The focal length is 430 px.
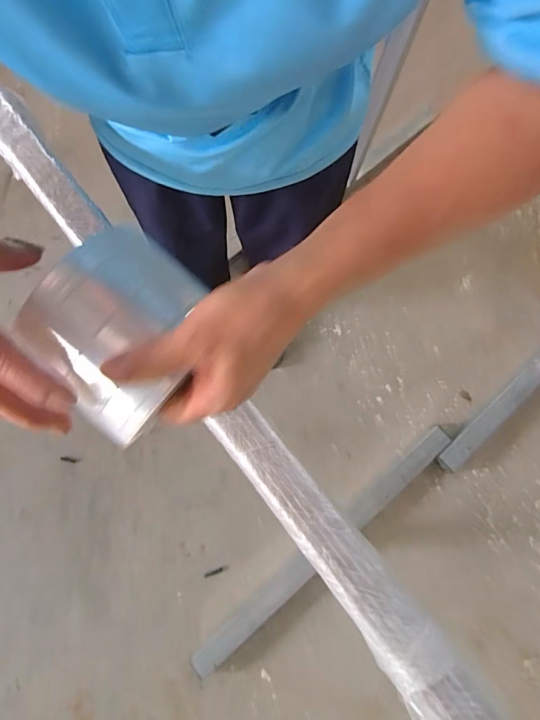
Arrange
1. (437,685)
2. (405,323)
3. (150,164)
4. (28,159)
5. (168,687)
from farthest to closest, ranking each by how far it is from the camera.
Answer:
(405,323) > (168,687) > (150,164) > (28,159) > (437,685)

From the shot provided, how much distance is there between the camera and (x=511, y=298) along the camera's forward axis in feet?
4.076

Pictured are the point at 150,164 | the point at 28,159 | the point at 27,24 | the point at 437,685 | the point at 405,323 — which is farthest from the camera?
the point at 405,323

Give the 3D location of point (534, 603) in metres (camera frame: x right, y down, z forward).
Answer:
(0.576, 0.524, 1.052)

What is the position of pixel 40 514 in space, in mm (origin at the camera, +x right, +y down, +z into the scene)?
(-574, 371, 1065)

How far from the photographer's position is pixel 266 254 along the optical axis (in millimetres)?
783

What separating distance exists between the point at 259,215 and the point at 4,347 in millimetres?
491

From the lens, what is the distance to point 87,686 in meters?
0.987

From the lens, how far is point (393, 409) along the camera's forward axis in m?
1.160

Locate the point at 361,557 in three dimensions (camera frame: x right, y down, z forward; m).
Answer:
(0.069, 0.150, 0.357)

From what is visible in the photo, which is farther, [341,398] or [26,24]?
[341,398]

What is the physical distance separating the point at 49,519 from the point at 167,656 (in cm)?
41.3

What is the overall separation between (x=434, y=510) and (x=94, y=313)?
1.058 meters

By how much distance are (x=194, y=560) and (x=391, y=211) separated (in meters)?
1.019

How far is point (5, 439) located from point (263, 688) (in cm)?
84.0

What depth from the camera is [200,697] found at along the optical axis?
0.974 meters

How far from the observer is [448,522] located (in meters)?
1.092

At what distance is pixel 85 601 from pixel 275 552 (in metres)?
0.457

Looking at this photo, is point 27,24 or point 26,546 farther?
point 26,546

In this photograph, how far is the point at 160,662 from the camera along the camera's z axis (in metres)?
0.992

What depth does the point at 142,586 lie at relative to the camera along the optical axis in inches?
40.88

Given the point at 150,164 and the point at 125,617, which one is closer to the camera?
the point at 150,164

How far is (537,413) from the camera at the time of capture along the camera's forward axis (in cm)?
114.7
